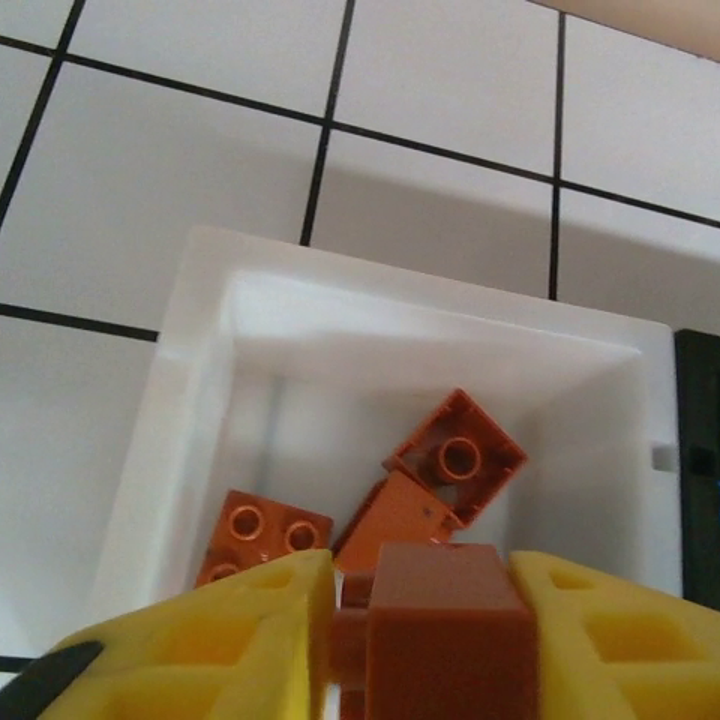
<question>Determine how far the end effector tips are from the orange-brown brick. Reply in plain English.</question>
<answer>Close to 1.0 inches.</answer>
